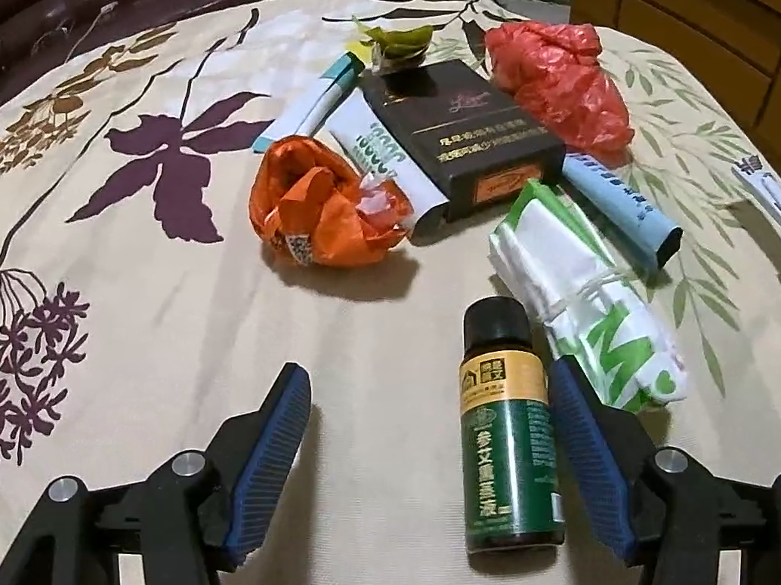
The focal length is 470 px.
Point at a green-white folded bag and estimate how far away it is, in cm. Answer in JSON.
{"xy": [588, 292], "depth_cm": 12.5}
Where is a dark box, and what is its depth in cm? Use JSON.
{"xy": [459, 133], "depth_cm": 17.9}
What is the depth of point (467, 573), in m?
0.095
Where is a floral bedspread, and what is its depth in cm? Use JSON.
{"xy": [43, 217], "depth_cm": 18.6}
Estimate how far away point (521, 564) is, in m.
0.096
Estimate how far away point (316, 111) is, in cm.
22.0
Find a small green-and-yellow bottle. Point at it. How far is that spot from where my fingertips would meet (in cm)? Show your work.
Where the fingertips would meet: at (427, 376), depth ≈ 13.1 cm
Small green-and-yellow bottle: at (506, 428), depth ≈ 10.2 cm
Ahead = object depth − fingertip depth = 10.2 − 13.1 = -2.9 cm
Right of the fingertips ≈ 1.8 cm
Down from the fingertips ≈ 0.6 cm
Straight-line distance = √(ahead² + right² + down²) = √((-2.9)² + 1.8² + 0.6²) = 3.5 cm
